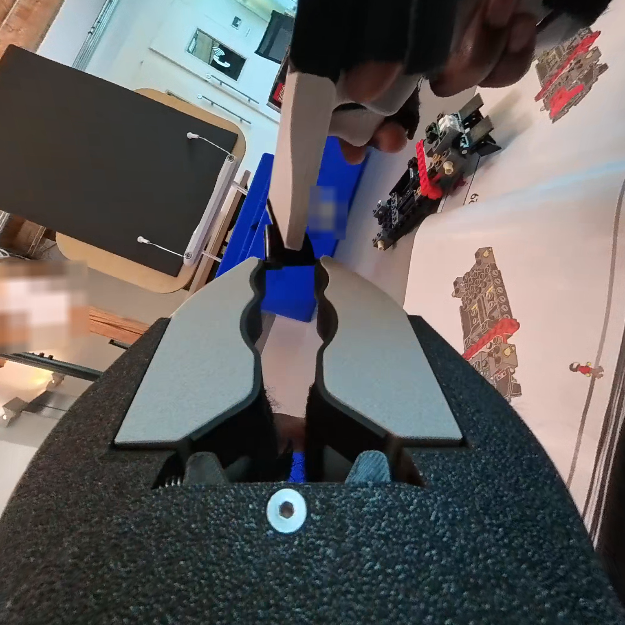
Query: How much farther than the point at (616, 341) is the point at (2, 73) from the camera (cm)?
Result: about 36.1 cm
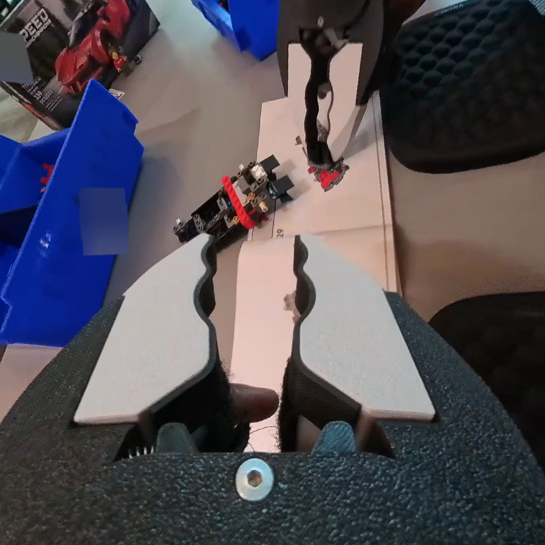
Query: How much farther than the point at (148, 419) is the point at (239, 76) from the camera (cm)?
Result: about 34.6 cm
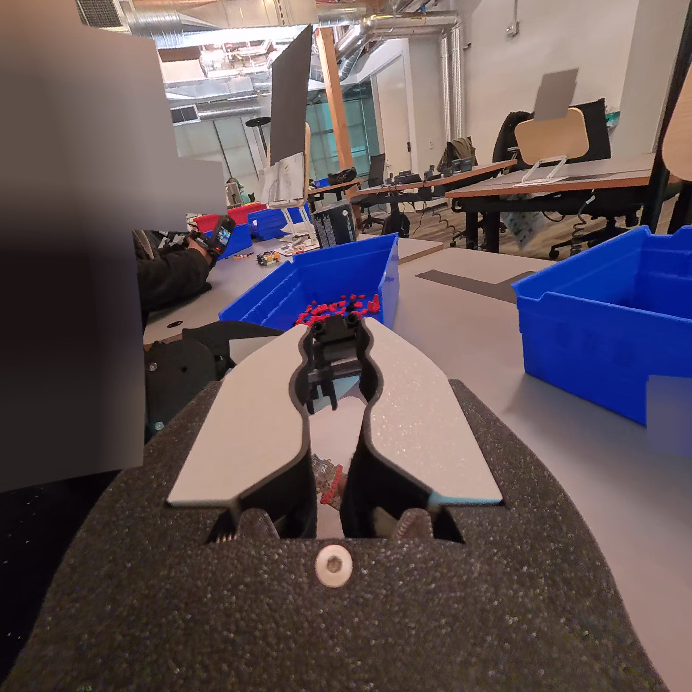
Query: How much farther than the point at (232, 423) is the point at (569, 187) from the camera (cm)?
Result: about 140.4 cm
